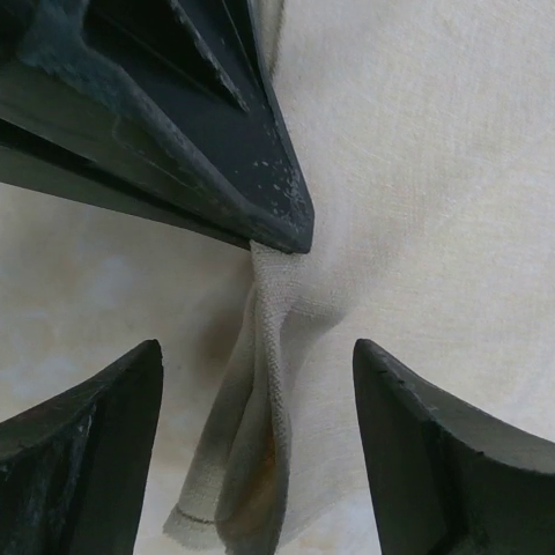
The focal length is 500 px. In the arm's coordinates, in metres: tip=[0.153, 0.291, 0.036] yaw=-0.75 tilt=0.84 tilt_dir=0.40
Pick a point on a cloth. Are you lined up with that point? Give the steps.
Cloth: pixel (493, 118)
Where the gripper would land if lowered vertically: (233, 335)
Offset right in the picture ≈ 0.114 m
Offset up in the picture ≈ 0.080 m
Picture right, in the arm's axes = (cos(yaw), sin(yaw)) = (cos(-0.75), sin(-0.75)) = (0.732, -0.682)
Picture up, in the arm's axes = (-sin(yaw), cos(yaw)) = (0.682, 0.732)
Move = offset right × picture right + offset up × picture up = 0.114 × (0.732, -0.682) + 0.080 × (0.682, 0.732) = (0.138, -0.019) m
New position = tip + move = (0.153, 0.291) + (0.138, -0.019) = (0.291, 0.272) m
Length of the move = √(0.138² + (-0.019)²) = 0.139 m
Lined up (within 0.02 m)? 0.139 ≥ 0.02, so no
